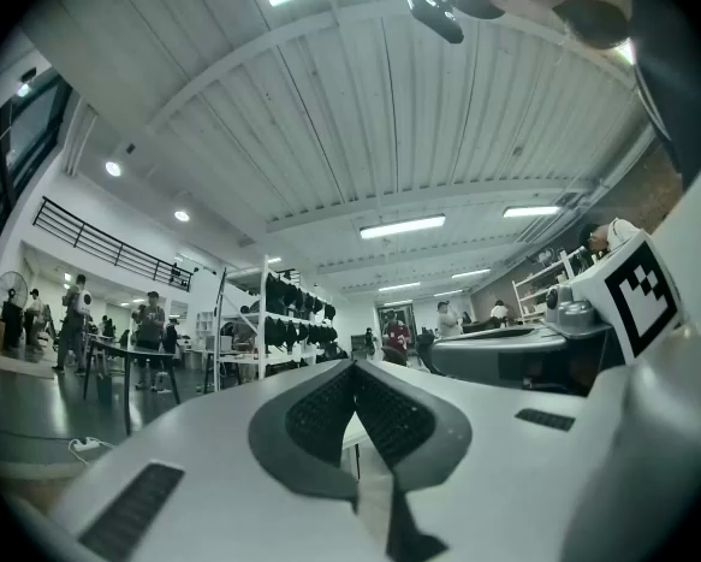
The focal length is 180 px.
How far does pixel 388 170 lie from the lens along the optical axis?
1.911m

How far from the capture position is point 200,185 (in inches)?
58.50

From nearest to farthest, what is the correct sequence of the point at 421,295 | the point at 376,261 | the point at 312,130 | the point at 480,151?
the point at 312,130 < the point at 480,151 < the point at 376,261 < the point at 421,295

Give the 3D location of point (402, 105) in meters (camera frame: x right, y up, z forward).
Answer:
(0.453, 1.551, 1.174)

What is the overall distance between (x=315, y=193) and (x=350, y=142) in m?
0.825

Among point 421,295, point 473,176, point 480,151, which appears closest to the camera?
point 480,151

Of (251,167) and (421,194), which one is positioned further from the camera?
(421,194)

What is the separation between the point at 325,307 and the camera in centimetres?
318.0

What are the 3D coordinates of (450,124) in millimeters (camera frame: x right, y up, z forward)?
(998, 1559, 1316)

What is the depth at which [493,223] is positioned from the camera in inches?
121.19

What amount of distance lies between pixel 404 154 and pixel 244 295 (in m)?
6.198

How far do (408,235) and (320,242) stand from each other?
1.712 m

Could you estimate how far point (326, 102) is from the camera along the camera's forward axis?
113.9 centimetres

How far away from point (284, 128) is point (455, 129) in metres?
1.705

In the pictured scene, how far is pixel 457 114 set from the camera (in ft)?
3.954

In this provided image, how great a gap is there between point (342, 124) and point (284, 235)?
2105mm

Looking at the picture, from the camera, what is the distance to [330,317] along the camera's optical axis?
10.883 ft

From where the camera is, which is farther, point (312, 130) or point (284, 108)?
point (312, 130)

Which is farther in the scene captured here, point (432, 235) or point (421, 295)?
point (421, 295)

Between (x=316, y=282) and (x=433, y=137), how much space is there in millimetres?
3969

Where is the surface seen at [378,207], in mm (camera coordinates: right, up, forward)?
(364, 971, 2273)

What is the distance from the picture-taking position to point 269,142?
1.433m

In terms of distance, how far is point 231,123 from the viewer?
114.8 cm
